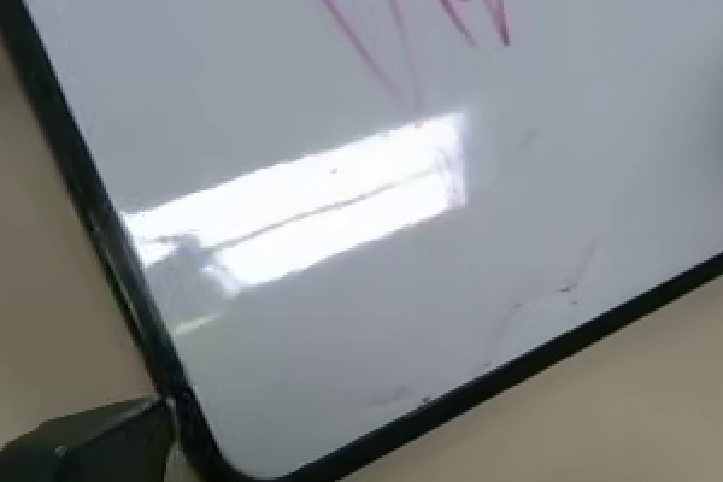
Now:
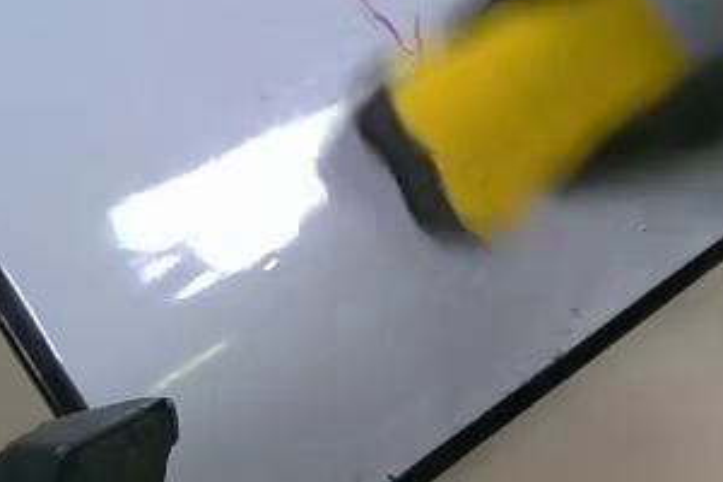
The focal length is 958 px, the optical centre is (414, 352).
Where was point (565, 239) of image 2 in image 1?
[622, 199]
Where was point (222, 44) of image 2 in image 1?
out of view
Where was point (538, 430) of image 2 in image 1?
[578, 379]
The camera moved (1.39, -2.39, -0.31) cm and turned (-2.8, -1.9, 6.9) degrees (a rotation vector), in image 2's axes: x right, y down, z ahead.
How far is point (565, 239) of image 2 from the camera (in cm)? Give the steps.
In image 1: (622, 199)
Lens distortion: small
With the camera's turn undone = (622, 199) rotated by (2.8, 1.9, -6.9) degrees = (634, 123)
Parallax in y = 123 - 239 = -116 px
Pixels from centre = 123 - 352 = -229 px
Depth = (focal length * move down - pixels from centre * move ahead) / parallax = (958 * (-2.39) - (-229) * (-0.31)) / (-116) = (-2289.62 - 70.99) / (-116) = -2360.61 / (-116) = 20.4 cm
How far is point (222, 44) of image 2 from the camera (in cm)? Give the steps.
In image 1: out of view, so can't triangulate
Depth ~ 17.4 cm
